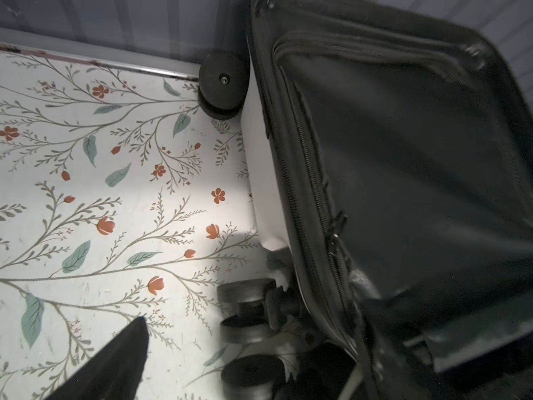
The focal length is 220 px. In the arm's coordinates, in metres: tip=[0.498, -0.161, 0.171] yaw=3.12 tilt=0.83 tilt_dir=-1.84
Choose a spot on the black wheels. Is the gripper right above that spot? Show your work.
Black wheels: at (247, 312)
Where the gripper would land: (211, 302)
Offset right in the picture ≈ 0.027 m
Offset up in the picture ≈ -0.004 m
Picture right, in the arm's axes = (cos(yaw), sin(yaw)) = (cos(3.12), sin(3.12)) = (-1.000, 0.022)
Picture up, in the arm's axes = (-sin(yaw), cos(yaw)) = (-0.022, -1.000)
Move = offset right × picture right + offset up × picture up = 0.027 × (-1.000, 0.022) + (-0.004) × (-0.022, -1.000) = (-0.027, 0.005) m
New position = tip + move = (0.498, -0.161) + (-0.027, 0.005) = (0.471, -0.156) m
Distance to move = √((-0.027)² + 0.005²) = 0.027 m
Lined up (within 0.02 m)? 0.027 ≥ 0.02, so no
